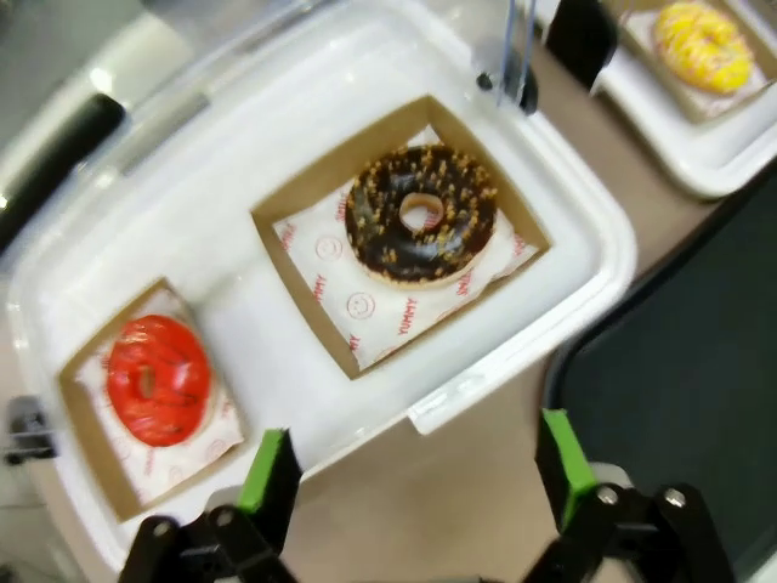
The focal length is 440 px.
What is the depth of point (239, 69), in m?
0.306
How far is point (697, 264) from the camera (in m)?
0.255
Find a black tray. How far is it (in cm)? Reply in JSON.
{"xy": [664, 388], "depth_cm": 24.8}
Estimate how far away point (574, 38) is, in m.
0.264
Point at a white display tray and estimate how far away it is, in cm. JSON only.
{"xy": [168, 218], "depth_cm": 32.0}
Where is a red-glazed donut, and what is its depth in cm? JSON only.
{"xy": [158, 363], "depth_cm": 26.3}
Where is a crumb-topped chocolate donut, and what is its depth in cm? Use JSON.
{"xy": [441, 179], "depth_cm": 25.5}
